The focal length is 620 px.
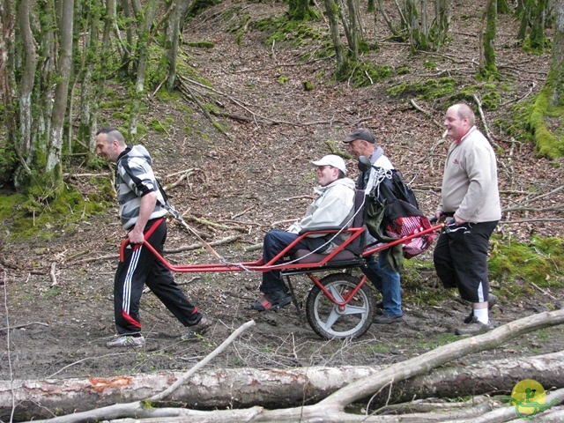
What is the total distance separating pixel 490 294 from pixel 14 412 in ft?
14.8

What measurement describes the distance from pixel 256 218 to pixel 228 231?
638mm

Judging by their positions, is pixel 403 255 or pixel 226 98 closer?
pixel 403 255

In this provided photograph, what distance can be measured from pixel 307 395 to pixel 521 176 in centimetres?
700

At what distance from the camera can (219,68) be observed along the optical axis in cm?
1809

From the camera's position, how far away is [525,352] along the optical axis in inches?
211

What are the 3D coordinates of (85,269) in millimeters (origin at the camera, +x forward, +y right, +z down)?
(7395, -2357, 694)

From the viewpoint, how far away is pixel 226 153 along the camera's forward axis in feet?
39.4

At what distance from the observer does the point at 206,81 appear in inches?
608

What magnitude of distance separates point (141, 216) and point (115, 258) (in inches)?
99.0

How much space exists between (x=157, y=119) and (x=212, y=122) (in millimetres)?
1312

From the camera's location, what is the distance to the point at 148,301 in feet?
21.9

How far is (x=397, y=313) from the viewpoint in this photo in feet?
20.4

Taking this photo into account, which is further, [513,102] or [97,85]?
[513,102]

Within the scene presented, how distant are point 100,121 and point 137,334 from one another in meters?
6.59

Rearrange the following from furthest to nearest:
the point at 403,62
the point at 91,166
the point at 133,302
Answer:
1. the point at 403,62
2. the point at 91,166
3. the point at 133,302

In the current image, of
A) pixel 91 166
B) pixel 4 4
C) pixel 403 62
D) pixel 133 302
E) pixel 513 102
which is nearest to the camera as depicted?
pixel 133 302

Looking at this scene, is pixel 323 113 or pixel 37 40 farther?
pixel 323 113

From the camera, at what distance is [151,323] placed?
623cm

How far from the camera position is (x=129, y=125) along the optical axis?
34.6 feet

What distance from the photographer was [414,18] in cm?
1697

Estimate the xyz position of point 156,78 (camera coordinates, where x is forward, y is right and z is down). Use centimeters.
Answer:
(1327, -271, -286)

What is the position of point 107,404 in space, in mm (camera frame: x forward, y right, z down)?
(4090, -1163, 1286)
